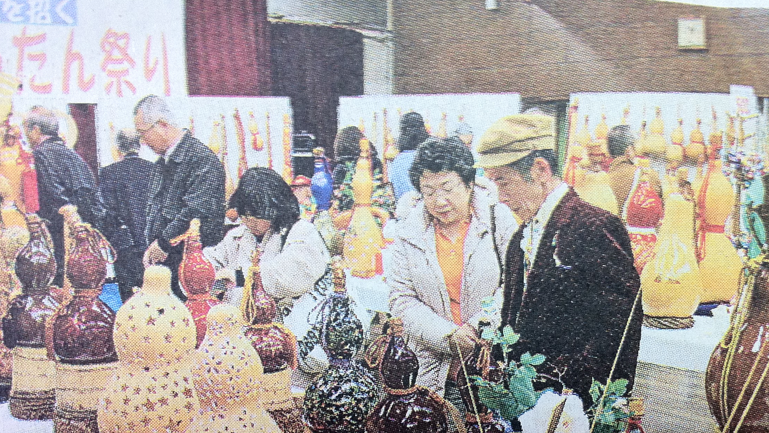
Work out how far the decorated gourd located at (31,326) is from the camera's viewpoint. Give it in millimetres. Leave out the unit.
2362
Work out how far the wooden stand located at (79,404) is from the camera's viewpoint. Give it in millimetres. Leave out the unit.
2346
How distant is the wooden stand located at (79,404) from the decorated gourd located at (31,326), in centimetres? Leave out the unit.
18.5
